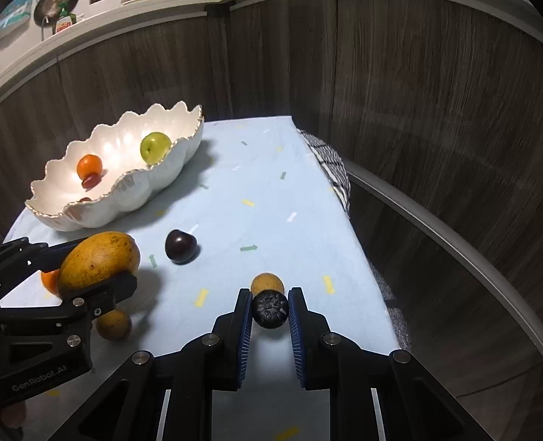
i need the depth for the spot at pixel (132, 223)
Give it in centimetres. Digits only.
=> 23
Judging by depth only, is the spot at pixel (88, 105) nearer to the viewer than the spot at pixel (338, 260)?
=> No
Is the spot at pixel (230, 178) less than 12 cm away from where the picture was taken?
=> No
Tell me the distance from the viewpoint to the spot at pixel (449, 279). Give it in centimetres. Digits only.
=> 29
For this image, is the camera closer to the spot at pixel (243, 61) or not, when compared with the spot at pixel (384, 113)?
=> No
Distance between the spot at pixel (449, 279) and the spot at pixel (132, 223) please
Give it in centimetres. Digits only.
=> 46
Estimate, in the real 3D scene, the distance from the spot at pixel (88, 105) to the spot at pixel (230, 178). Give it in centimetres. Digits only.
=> 47
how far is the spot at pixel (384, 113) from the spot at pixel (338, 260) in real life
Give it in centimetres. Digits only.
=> 24
